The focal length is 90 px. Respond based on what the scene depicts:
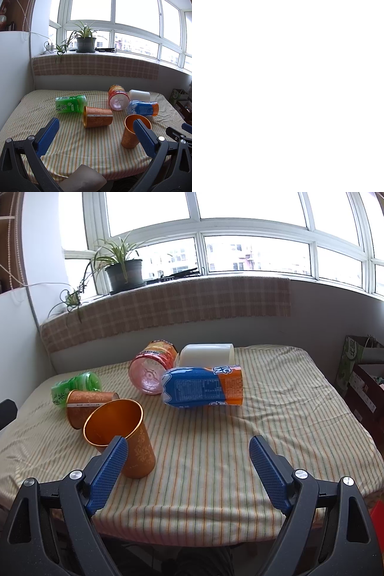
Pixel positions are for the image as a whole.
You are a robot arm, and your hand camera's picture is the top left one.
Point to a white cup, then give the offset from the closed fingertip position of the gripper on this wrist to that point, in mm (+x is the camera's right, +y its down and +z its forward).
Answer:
[139, 95], offset (188, -32, 228)

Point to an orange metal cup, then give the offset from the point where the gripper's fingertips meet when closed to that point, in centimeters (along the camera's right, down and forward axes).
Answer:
(129, 136), offset (7.9, 6.4, 5.4)

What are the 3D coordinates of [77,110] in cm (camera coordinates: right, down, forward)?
(-6.6, 5.1, 31.5)

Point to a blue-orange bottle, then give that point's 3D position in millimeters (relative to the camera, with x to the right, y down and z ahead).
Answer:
(144, 108), at (174, 47, 296)

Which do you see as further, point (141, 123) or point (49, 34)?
point (49, 34)

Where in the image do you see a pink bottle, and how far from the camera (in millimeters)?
(118,100), 347 millimeters

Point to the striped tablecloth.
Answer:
(68,140)

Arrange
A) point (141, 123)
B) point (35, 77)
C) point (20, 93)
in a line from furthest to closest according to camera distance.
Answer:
point (35, 77) → point (20, 93) → point (141, 123)

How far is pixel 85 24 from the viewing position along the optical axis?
37.36 inches

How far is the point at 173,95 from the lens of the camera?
65.2 centimetres

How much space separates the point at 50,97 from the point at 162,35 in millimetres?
1817

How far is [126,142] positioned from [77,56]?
49.8 centimetres

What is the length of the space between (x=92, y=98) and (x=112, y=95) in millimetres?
124

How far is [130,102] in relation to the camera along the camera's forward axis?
32.6 centimetres

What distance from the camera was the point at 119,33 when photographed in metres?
1.063

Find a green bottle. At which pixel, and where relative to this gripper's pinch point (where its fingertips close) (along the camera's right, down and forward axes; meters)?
(70, 105), offset (-0.087, 0.004, 0.179)

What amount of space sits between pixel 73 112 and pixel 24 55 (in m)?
0.490

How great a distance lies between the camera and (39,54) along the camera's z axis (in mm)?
545

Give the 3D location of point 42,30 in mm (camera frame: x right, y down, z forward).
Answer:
(-440, -526, 503)

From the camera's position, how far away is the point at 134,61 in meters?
0.527

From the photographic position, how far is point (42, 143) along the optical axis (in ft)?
0.212

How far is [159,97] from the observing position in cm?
45.1
